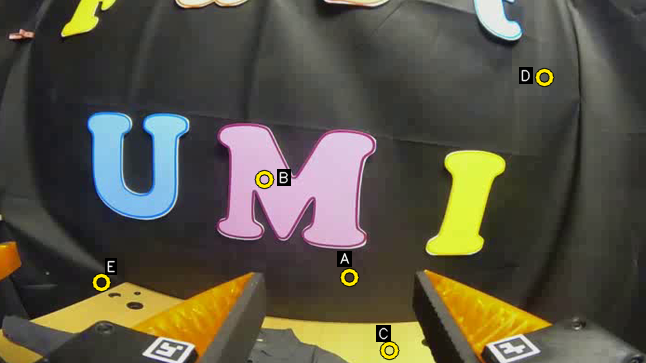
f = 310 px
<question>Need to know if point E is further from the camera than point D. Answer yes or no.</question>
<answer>Yes.</answer>
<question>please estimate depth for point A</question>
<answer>765 millimeters.</answer>
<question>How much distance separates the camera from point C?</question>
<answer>657 millimeters.</answer>
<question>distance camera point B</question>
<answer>708 millimeters.</answer>
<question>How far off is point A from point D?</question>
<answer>865 millimeters.</answer>
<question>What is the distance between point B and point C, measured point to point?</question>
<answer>598 millimeters.</answer>
